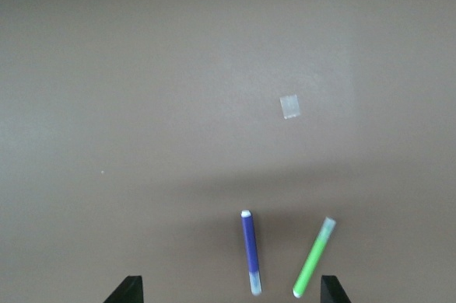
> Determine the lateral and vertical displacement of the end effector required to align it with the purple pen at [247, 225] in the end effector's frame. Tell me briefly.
You'd move 0.2 in to the right and 1.9 in down.
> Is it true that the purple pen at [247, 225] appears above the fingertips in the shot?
Yes.
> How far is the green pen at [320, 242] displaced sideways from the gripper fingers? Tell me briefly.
Should be 4.5 in to the right.
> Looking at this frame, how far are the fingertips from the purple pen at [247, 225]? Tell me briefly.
11.6 in in a straight line.
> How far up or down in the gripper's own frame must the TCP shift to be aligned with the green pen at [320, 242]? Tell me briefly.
Move 2.9 in down.
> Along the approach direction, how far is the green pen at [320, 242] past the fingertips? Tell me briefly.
Roughly 11.2 in ahead of the tips.
